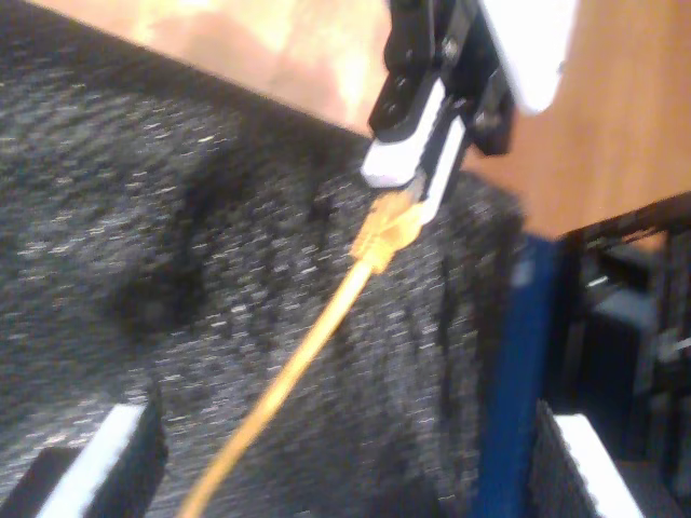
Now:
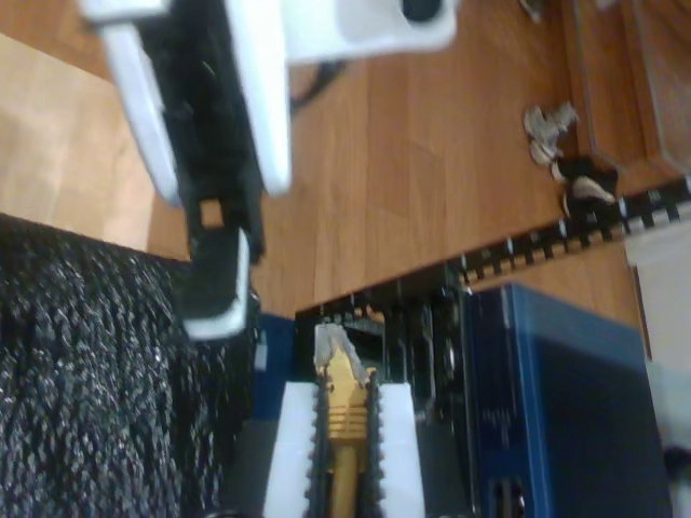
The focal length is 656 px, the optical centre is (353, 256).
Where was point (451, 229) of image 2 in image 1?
out of view
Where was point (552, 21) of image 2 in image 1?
out of view
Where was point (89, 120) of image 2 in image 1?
[381, 43]
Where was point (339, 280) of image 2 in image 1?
hidden
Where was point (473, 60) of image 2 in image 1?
out of view
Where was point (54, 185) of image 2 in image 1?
[350, 101]
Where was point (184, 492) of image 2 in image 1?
[444, 377]
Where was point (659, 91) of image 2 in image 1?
out of view
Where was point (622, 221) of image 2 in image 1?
out of view
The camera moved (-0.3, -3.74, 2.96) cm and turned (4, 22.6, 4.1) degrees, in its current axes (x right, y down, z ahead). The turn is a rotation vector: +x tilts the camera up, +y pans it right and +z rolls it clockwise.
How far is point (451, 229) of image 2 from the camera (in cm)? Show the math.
In image 1: out of view, so can't triangulate
Depth ≈ 218.1 cm
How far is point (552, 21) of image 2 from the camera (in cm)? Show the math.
In image 1: out of view, so can't triangulate
Depth ≈ 305.8 cm
